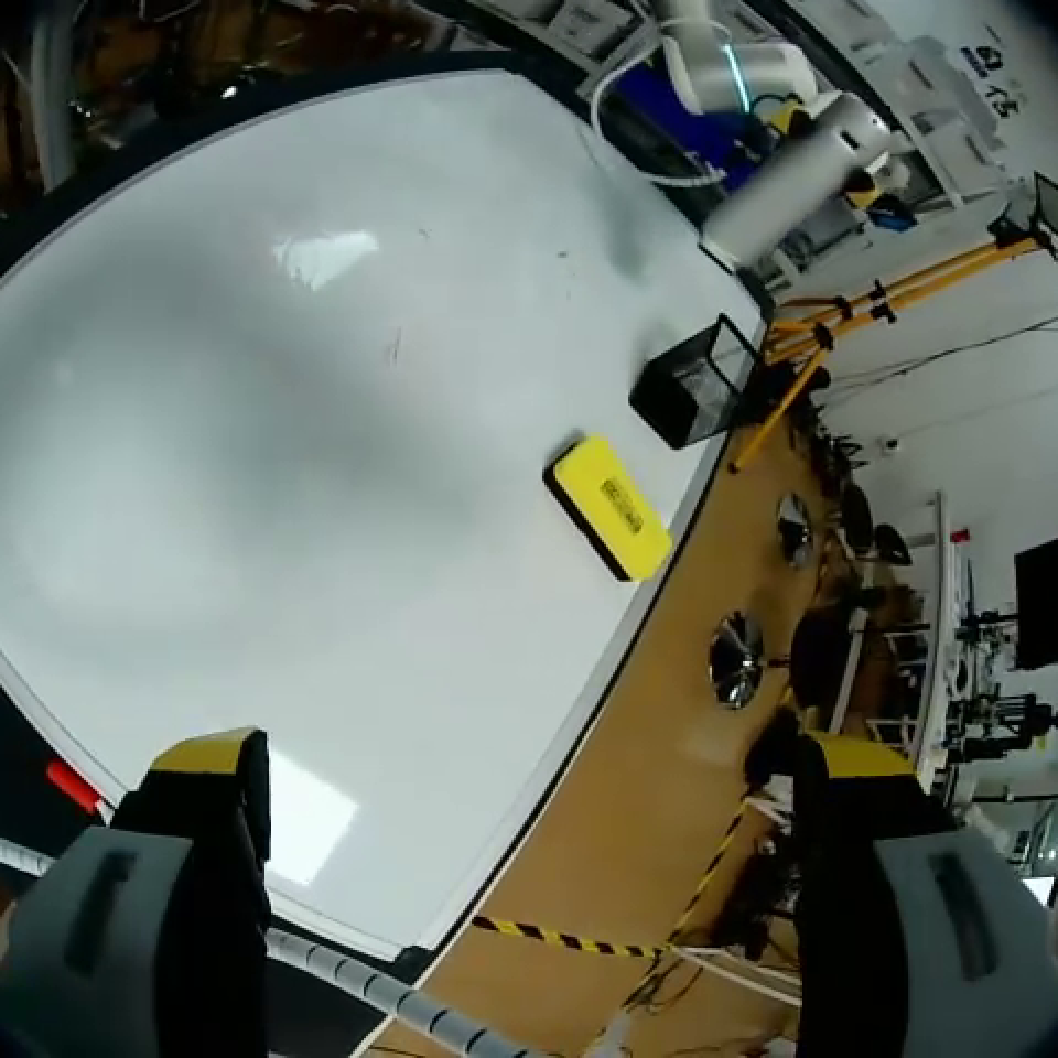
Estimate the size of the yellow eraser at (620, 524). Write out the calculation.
Physical size: about 11.2 cm
Endpoints: (568, 449), (653, 572)
Size in the image = sqrt((653 - 568)^2 + (572 - 449)^2) = 150 px
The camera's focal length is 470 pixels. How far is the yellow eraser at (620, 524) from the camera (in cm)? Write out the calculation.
Depth = focal length * physical size / size in the image = 470 * 11.2 / 150 = 35.1 cm
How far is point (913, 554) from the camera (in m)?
2.657
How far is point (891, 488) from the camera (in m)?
2.351
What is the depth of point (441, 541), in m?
0.291
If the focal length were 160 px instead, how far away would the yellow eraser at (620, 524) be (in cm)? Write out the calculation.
Depth = focal length * physical size / size in the image = 160 * 11.2 / 150 = 11.9 cm
